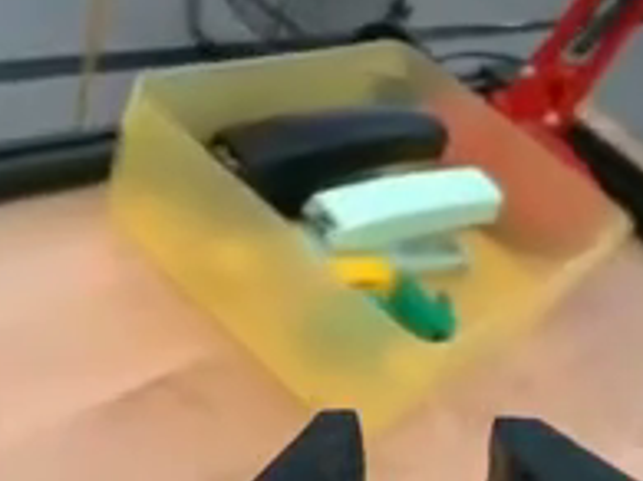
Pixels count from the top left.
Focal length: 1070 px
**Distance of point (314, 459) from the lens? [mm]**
Approximately 92 millimeters.

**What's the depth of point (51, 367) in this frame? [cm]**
I'd estimate 41.3 centimeters.

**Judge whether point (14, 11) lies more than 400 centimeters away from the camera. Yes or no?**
No.

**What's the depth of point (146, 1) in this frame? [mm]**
I'd estimate 3131 millimeters.

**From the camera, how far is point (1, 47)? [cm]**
258.3 centimeters from the camera.

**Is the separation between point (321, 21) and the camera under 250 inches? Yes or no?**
Yes.

